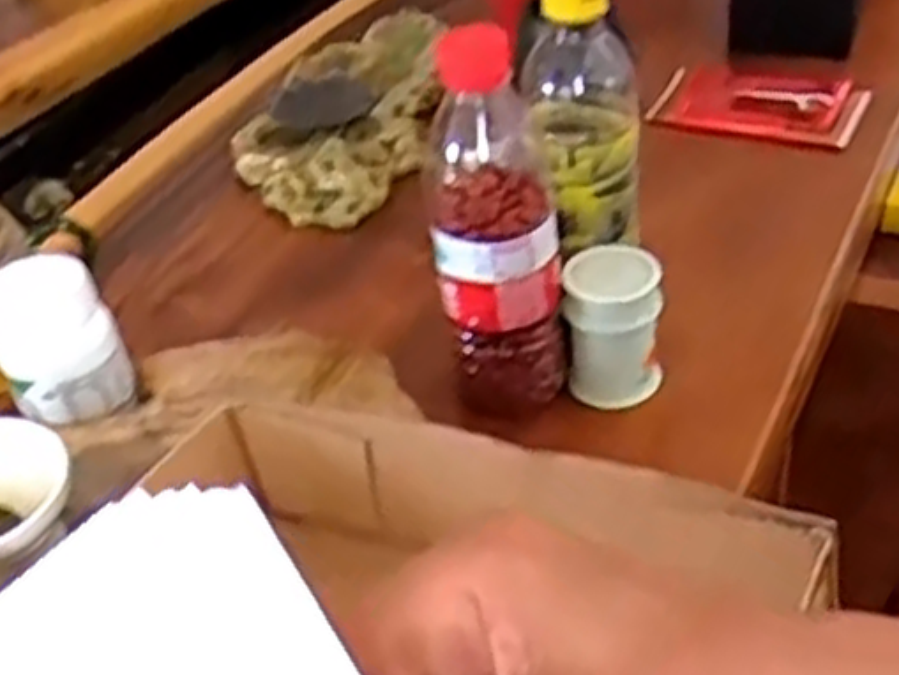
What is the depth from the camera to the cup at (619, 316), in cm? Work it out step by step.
Edge pixels: (612, 244), (612, 410)
Actual size parallel to the image plane ≈ 9.1 cm
Apparent size = 410 - 244 = 166 px
Focal length ≈ 1230 px
Distance = focal length * actual size / apparent size = 1230 * 9.1 / 166 = 67.4 cm
